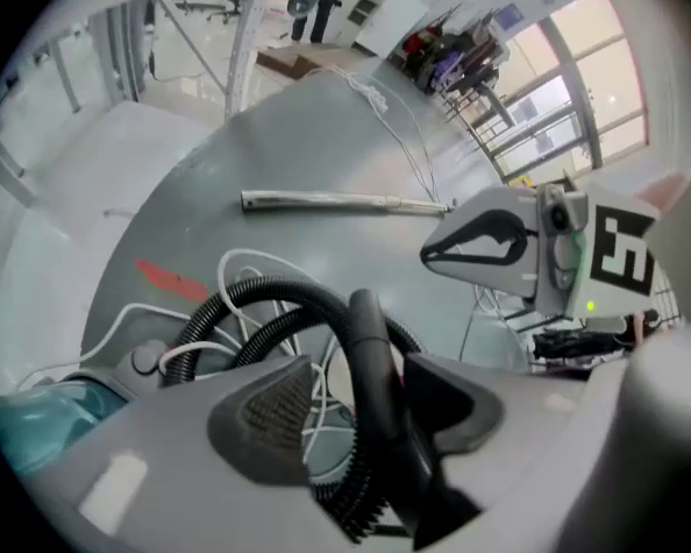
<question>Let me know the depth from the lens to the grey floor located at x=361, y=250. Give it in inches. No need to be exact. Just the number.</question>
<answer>18</answer>
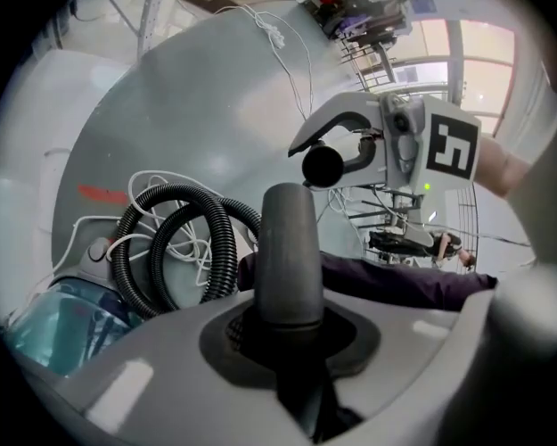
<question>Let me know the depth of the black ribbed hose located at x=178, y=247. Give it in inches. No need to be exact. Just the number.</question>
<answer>13</answer>
